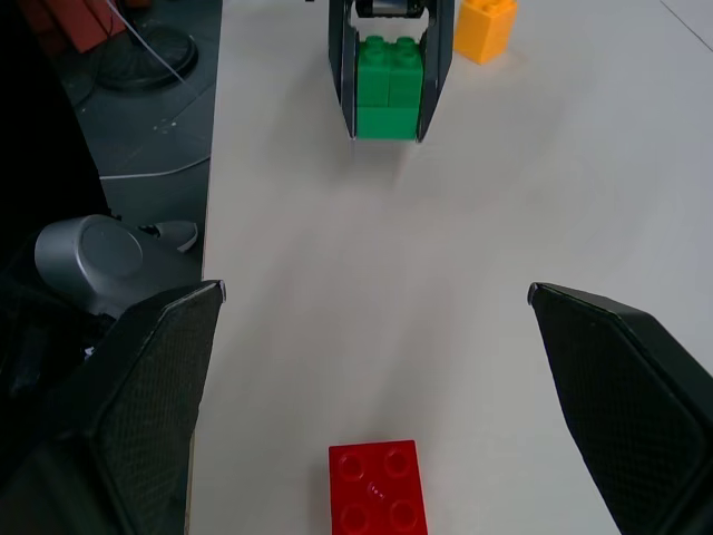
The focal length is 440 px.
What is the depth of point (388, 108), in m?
0.22
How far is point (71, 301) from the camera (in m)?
0.36
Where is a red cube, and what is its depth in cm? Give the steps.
Pixel: (374, 479)
Edges: (330, 492), (420, 487)
Span in the image = sqrt((420 - 330)**2 + (492 - 487)**2) = 90 px
Actual span ~ 3.0 cm
Depth = focal length * actual span / span in the image = 440 * 3.0 / 90 = 14.7 cm
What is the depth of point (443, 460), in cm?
17.8
